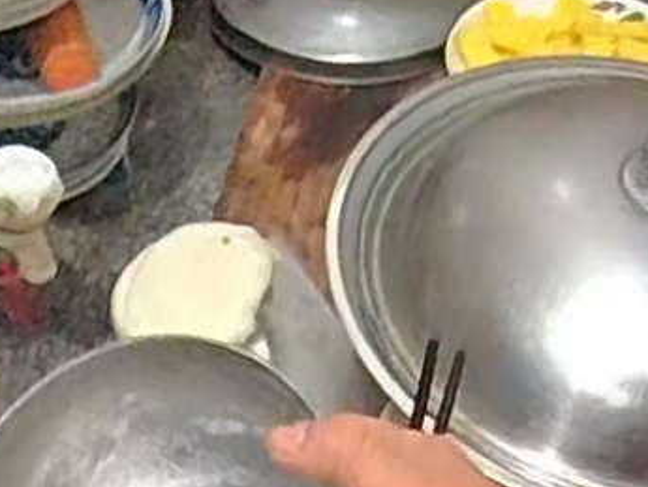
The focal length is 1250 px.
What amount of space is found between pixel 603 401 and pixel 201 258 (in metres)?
0.250

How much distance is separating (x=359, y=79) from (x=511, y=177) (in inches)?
9.89

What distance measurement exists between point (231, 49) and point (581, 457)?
50.8 centimetres

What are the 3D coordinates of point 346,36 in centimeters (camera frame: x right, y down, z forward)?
(1.9, -17.1, 103.7)

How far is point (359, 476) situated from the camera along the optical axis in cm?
40.9

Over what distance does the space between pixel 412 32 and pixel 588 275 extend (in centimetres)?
42.8

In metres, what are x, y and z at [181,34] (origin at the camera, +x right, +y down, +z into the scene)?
(-0.116, -0.170, 1.022)

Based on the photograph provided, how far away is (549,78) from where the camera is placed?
2.580 feet

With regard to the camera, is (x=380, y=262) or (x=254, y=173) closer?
(x=380, y=262)

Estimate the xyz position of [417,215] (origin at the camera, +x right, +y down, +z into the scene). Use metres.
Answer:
(0.055, -0.017, 0.732)

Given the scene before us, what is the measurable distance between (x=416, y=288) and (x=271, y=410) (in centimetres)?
22.7

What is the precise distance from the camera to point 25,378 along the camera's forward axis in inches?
32.37

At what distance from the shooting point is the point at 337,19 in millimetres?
1033

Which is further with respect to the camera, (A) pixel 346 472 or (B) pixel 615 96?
(B) pixel 615 96

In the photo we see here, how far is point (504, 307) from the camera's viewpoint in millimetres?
669

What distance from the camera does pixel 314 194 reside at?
90.6 cm

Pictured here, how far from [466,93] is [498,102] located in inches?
1.04

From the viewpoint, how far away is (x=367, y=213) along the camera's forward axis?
2.427 feet

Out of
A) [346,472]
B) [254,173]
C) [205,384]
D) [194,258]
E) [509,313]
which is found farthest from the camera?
[254,173]

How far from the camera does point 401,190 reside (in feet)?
2.439

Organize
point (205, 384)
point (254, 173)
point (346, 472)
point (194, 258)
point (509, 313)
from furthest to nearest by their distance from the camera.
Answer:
1. point (254, 173)
2. point (194, 258)
3. point (509, 313)
4. point (205, 384)
5. point (346, 472)

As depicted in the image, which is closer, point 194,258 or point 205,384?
point 205,384

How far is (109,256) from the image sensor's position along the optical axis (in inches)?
34.70
